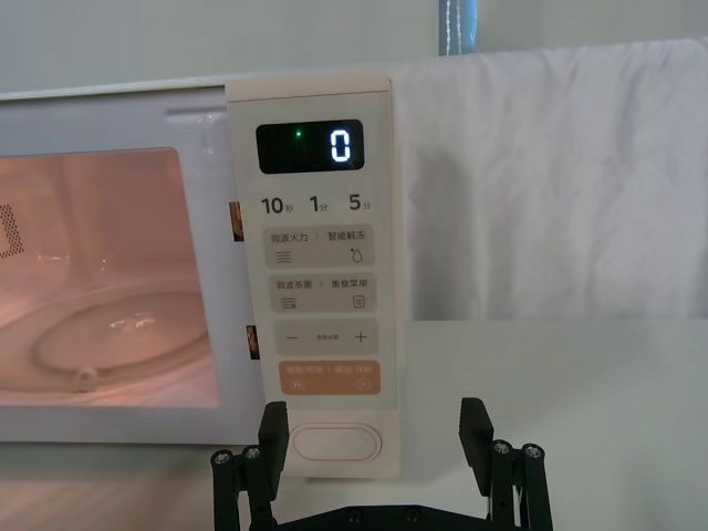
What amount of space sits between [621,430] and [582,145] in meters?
0.345

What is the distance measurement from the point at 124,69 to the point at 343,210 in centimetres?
71.1

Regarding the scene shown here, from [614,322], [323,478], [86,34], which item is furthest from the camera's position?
[86,34]

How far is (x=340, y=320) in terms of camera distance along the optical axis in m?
0.242

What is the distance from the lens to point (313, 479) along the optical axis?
0.295 meters

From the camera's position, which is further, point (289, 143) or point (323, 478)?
point (323, 478)

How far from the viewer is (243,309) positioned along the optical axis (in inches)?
9.67

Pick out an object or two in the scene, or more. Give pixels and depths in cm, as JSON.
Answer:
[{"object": "orange key", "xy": [320, 378], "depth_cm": 25.5}, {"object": "wide cream button", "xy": [335, 441], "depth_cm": 27.0}, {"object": "display", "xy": [311, 147], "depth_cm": 21.4}]

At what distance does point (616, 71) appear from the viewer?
496 millimetres

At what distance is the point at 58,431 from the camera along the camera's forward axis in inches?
12.53

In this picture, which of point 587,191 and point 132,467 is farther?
point 587,191

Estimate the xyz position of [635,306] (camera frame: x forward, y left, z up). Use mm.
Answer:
(580, -379, -52)

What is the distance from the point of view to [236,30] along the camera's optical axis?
0.696 m

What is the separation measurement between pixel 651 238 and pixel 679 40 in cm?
22.7

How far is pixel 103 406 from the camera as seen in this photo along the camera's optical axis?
0.308m

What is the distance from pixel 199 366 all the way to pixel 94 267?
296 millimetres

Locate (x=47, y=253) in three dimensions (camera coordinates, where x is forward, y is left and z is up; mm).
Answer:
(505, 358, 17)

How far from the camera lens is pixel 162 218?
1.789ft
